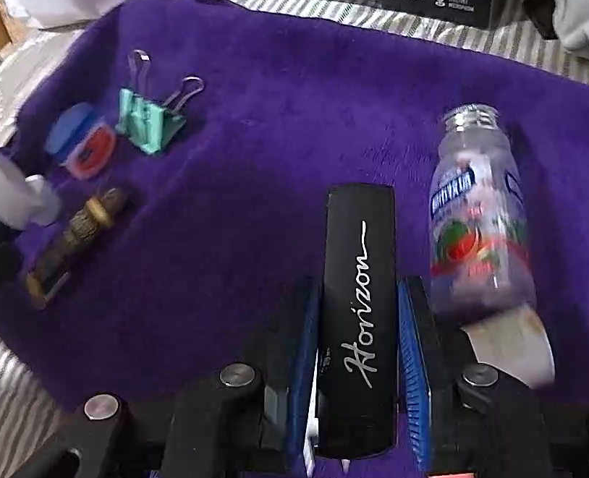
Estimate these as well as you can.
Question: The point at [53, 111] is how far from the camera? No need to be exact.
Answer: 24 centimetres

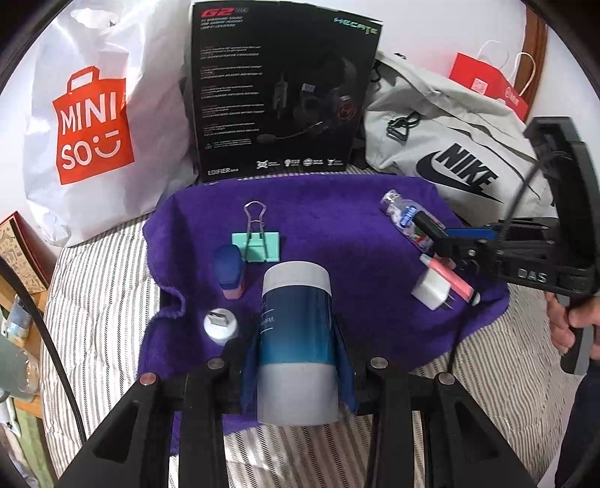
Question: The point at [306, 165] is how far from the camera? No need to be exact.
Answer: 30 centimetres

